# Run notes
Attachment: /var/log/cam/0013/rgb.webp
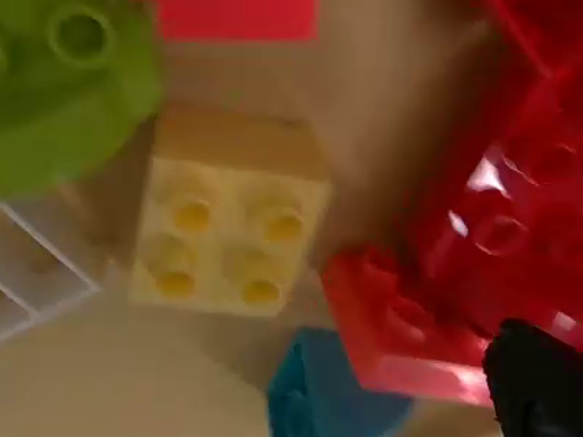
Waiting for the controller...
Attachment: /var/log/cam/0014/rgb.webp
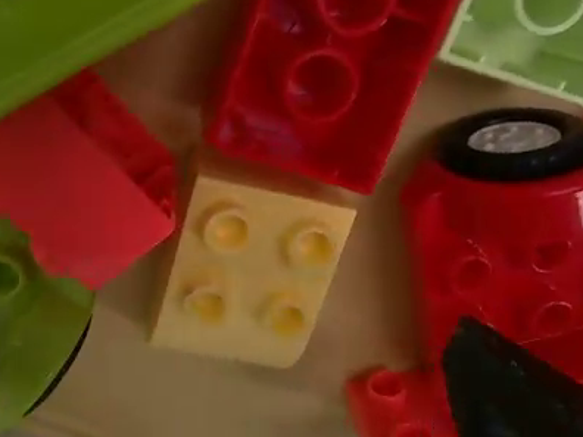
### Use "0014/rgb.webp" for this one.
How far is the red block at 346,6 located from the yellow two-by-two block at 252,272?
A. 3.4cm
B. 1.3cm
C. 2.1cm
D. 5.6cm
D

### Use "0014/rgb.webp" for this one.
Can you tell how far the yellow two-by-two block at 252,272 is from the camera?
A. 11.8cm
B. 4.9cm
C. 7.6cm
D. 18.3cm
A

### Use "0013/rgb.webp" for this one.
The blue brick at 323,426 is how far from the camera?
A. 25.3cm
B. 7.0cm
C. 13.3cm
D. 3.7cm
C

